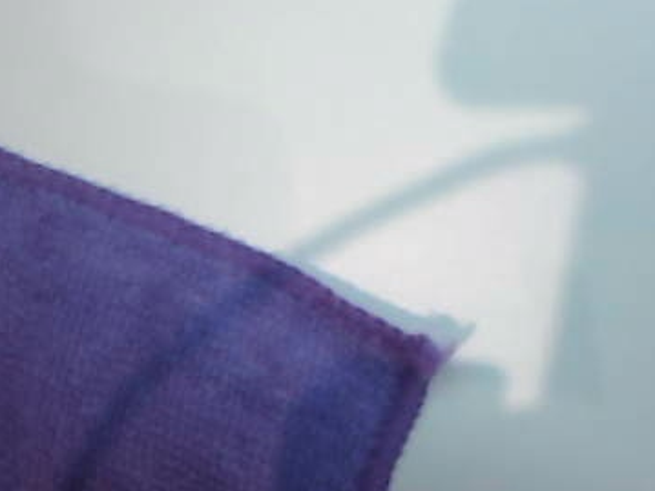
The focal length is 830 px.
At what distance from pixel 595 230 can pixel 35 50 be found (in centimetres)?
10.4

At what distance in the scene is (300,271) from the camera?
0.449 feet

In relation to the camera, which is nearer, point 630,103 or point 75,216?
point 630,103

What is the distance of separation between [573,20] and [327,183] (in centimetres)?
4.6

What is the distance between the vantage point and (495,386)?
13.2cm

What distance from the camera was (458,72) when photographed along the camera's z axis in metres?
0.132

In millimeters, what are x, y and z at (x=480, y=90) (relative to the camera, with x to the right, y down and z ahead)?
(24, -25, 131)

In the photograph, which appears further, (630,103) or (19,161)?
(19,161)

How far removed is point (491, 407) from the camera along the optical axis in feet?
0.435

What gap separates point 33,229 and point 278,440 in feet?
0.188

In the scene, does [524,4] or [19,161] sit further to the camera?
[19,161]

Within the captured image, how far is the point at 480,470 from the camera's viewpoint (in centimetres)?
13.4

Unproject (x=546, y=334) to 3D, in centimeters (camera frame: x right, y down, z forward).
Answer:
(3.4, 1.4, 13.0)

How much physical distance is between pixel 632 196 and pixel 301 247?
5.3 cm

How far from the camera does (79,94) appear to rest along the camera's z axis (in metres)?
0.150

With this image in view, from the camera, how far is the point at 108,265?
0.144 meters

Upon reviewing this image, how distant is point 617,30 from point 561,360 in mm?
51

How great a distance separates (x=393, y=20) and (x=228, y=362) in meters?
0.062

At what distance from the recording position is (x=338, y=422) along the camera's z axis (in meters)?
0.135

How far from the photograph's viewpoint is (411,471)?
0.137m

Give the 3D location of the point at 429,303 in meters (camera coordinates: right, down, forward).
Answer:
(0.017, 0.009, 0.135)
